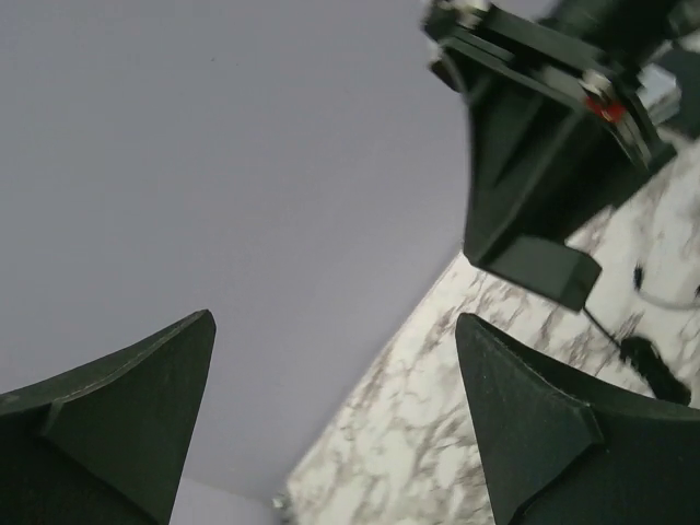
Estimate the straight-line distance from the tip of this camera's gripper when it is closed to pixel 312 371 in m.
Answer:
0.622

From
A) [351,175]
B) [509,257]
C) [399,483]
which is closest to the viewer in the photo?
[509,257]

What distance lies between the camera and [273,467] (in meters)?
0.777

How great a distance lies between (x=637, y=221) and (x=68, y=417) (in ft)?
2.001

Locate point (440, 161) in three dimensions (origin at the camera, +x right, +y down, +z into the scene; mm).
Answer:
(145, -178, 717)

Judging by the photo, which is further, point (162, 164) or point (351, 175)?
point (351, 175)

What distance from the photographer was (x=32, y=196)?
525 millimetres

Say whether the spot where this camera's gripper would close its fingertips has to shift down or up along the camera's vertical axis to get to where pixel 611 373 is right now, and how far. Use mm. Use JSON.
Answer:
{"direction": "down", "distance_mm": 94}

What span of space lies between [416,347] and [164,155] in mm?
477

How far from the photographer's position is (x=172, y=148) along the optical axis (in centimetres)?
56.9

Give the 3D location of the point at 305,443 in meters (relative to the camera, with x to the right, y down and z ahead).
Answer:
(-0.088, 0.323, 0.787)

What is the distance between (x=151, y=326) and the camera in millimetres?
623

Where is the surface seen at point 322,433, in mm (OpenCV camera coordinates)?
(-58, 303, 783)

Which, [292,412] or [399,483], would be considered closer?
[399,483]

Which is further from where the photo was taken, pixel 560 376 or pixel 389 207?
pixel 389 207

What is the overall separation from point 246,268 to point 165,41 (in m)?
0.318

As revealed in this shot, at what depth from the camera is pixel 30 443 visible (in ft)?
0.213

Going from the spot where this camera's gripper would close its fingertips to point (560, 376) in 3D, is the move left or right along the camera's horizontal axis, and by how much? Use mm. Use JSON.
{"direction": "right", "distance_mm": 50}

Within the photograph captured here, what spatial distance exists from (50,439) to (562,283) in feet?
0.593

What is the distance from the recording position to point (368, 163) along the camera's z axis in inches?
26.51

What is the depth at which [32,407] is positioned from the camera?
2.70 inches

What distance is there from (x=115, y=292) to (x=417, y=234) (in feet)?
1.559

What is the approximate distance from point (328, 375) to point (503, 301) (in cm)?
32.9

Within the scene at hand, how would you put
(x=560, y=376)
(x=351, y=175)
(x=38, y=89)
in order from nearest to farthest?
1. (x=560, y=376)
2. (x=38, y=89)
3. (x=351, y=175)

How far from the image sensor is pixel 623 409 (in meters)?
0.066

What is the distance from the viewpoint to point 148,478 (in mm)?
102

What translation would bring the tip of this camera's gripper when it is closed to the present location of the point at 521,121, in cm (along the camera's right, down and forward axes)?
(8.4, -8.6, 4.7)
